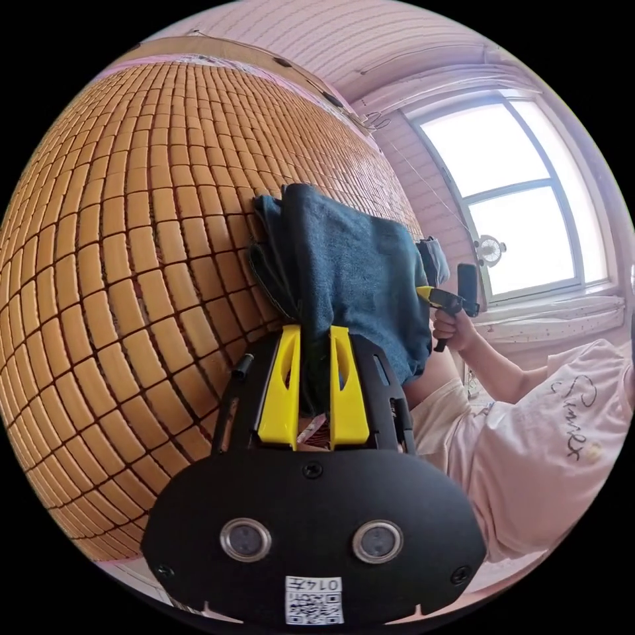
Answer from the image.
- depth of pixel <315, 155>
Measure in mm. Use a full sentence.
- The distance between the lens and pixel <315, 155> is 339 mm.
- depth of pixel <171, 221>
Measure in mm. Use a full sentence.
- The distance between the lens and pixel <171, 221> is 126 mm.
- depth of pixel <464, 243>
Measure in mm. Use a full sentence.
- The distance between the lens and pixel <464, 243> is 1382 mm.
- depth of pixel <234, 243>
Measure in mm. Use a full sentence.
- The distance between the lens and pixel <234, 243> is 177 mm.
